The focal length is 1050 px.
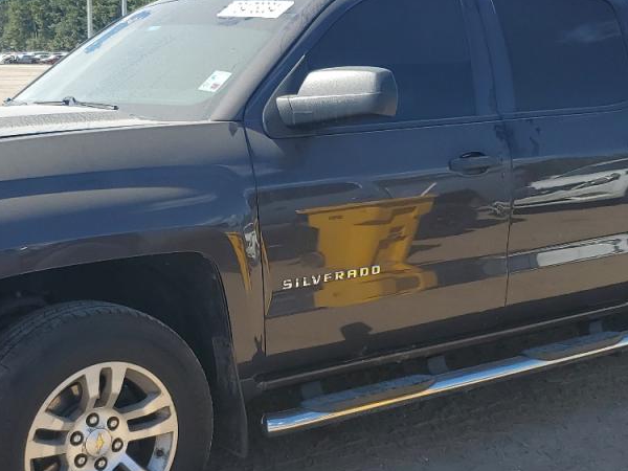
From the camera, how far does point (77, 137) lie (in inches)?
134

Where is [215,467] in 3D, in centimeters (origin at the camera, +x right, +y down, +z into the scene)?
(-41, 97, 433)

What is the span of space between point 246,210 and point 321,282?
1.36 ft

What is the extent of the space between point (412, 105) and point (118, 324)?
157cm

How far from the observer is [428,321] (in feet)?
13.8

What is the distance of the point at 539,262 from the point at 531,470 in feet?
2.90

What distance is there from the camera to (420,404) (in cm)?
512

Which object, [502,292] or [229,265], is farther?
[502,292]

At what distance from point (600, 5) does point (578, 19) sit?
0.25 metres

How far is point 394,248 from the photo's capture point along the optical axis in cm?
399

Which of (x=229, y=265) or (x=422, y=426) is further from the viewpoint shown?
(x=422, y=426)

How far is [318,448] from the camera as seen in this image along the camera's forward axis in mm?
4510

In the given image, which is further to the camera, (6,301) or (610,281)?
(610,281)

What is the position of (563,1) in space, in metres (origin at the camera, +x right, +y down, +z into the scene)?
(1.15, -1.08, 4.99)

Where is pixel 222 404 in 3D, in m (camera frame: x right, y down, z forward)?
(-0.33, 0.61, 3.76)

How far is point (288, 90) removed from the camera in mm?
3875

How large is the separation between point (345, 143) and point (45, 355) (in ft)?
4.54

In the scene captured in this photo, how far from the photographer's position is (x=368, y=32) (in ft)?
13.7

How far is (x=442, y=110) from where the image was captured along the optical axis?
14.0ft

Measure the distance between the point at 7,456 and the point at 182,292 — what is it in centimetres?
91

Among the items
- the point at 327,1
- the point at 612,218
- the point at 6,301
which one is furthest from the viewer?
the point at 612,218

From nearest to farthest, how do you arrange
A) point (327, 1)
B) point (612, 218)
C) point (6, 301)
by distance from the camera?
point (6, 301)
point (327, 1)
point (612, 218)

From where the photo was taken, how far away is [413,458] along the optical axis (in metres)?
4.40
